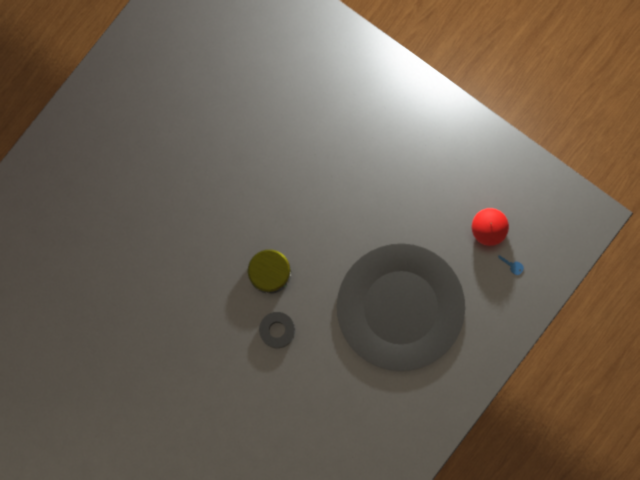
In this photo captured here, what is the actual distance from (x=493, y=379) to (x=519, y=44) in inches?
47.48

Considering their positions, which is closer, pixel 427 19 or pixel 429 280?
pixel 429 280

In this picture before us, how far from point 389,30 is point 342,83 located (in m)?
0.868

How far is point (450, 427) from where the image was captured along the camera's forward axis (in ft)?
11.840

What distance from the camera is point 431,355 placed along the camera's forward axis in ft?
11.878

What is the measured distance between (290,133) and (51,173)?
49.1 centimetres

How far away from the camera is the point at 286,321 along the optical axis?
11.946 feet

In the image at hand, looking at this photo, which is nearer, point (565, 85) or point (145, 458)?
point (145, 458)

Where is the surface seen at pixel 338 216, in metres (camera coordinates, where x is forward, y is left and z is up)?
(3.691, -0.037, 0.047)

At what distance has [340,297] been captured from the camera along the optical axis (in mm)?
3647

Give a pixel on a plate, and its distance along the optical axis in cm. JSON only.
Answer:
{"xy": [400, 307], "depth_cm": 364.9}

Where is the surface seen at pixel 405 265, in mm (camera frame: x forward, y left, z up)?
(3659, -170, -51)

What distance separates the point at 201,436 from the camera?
11.913 ft

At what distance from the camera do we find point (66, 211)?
12.208ft

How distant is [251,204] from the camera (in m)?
3.704

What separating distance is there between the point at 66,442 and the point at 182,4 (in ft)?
3.017

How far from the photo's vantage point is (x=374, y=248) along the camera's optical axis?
3676 millimetres
